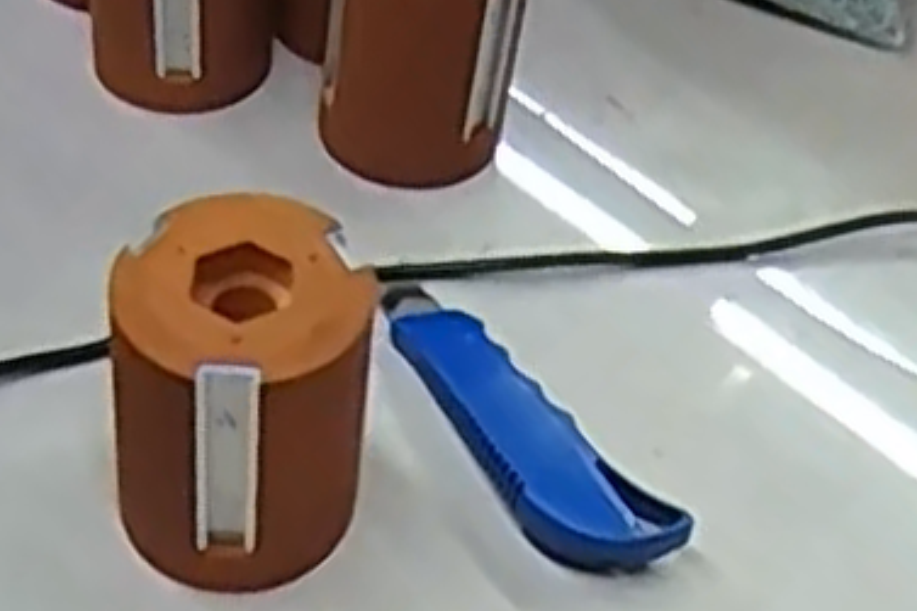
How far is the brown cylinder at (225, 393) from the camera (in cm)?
50.7
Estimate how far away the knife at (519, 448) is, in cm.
55.9
